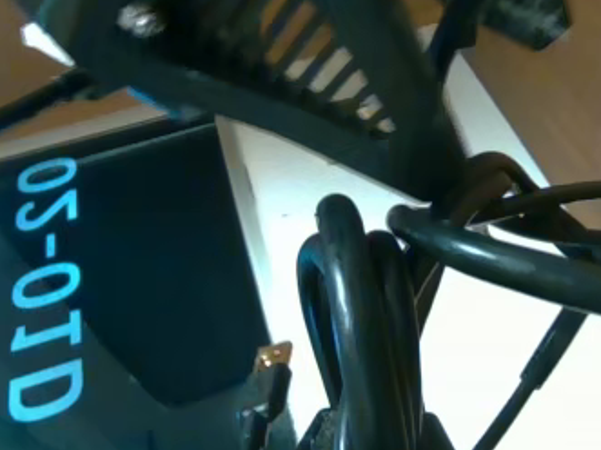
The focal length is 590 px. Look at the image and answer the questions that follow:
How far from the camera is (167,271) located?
81.7cm

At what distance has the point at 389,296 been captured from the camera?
0.085m

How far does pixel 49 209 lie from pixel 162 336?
30.3 centimetres

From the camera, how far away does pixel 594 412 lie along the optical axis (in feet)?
1.794

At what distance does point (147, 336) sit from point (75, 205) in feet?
0.880

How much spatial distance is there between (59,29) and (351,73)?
52mm

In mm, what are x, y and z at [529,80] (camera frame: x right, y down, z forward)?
(284, -180, 703)

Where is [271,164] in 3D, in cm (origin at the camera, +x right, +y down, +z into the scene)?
(-3.7, -8.3, 82.7)

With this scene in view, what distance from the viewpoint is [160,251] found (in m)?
0.842

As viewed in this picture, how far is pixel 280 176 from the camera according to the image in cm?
81.0

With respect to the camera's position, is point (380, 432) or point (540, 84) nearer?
point (380, 432)

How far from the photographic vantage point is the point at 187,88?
11.6cm

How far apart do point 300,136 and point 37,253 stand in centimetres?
84.4

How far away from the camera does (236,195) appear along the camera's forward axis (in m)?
0.868

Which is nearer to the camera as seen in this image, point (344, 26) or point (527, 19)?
point (344, 26)

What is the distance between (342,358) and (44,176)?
97.6cm

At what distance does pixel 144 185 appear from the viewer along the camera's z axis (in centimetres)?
92.3

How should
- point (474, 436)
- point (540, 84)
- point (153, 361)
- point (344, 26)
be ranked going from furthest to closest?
point (153, 361), point (540, 84), point (474, 436), point (344, 26)

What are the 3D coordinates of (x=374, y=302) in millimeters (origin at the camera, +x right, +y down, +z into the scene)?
(10, 11, 80)

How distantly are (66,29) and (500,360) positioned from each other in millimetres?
576

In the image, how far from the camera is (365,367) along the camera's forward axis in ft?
0.256

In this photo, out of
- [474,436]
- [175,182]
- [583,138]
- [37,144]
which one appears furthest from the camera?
[37,144]

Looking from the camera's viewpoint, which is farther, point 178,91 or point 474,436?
point 474,436
